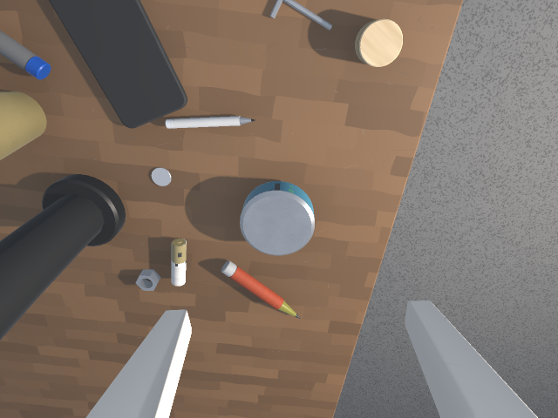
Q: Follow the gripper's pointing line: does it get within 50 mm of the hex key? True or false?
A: false
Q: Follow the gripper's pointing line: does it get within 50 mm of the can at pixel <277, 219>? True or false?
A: false
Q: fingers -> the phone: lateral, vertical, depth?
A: 158 mm left, then 68 mm up, then 264 mm forward
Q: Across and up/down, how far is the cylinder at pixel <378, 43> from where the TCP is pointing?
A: 80 mm right, then 81 mm up
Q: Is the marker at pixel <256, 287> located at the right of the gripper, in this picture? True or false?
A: false
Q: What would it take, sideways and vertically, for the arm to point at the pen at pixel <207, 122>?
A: 84 mm left, then 7 mm up
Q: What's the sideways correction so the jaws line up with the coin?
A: 145 mm left
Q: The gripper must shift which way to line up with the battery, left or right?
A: left
